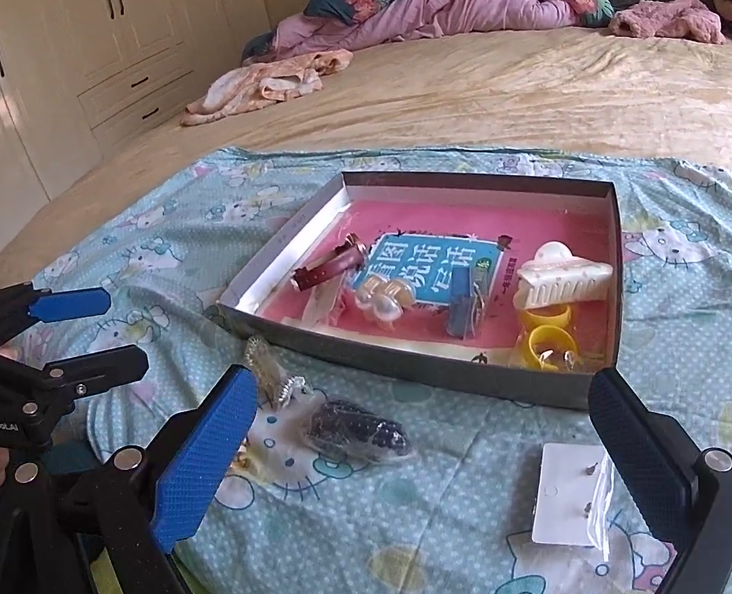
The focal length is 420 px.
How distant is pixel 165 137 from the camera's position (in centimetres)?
105.9

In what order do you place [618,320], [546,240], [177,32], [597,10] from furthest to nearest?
[177,32]
[597,10]
[546,240]
[618,320]

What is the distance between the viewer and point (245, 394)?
0.11m

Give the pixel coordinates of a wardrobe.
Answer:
[73, 35]

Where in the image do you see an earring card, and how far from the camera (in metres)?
(569, 493), 0.190 metres

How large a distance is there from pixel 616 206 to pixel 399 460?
0.27 meters

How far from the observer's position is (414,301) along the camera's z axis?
1.018 ft

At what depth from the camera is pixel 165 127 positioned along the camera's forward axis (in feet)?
3.86

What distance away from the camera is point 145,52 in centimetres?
184.3

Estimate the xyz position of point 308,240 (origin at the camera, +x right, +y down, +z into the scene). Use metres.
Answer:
(-0.060, -0.058, 0.429)

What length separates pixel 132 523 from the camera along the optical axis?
5.9 cm

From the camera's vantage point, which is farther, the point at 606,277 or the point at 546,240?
the point at 546,240

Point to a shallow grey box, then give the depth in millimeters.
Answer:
[420,364], 255 millimeters

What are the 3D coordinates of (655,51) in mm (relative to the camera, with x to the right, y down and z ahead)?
(774, -661, 784)

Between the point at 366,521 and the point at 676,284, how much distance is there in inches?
11.36

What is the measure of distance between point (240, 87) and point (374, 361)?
108.3 cm

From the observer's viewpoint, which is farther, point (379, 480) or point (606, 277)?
point (606, 277)

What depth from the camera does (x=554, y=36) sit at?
40.56 inches

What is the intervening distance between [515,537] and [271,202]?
458 millimetres

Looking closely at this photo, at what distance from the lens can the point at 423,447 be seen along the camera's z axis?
24.7 cm
